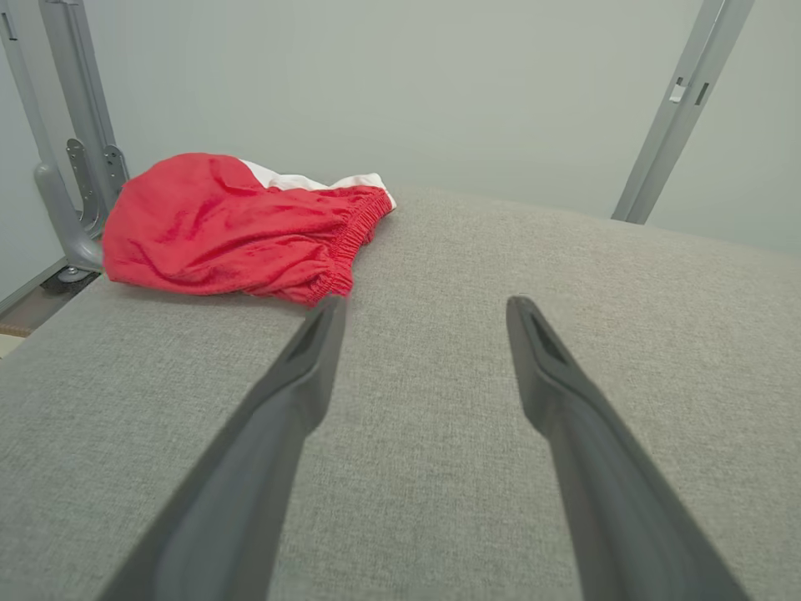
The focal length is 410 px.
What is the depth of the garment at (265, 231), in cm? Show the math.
Physical span ~ 18.0 cm
Endpoints: (111, 212), (362, 243)
Span in the image = sqrt((362 - 111)**2 + (243 - 212)**2) = 253 px
Depth = focal length * physical span / span in the image = 410 * 18.0 / 253 = 29.2 cm
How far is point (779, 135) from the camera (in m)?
0.668
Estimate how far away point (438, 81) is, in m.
0.669
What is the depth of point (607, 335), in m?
0.278
